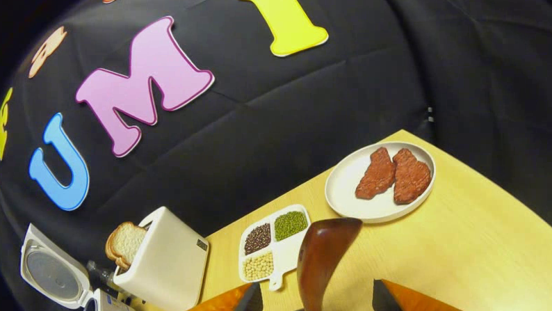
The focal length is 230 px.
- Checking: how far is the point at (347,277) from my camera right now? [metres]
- I'd estimate 0.24m.
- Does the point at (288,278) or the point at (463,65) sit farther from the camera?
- the point at (463,65)
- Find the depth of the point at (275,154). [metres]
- About 0.62m from the camera.
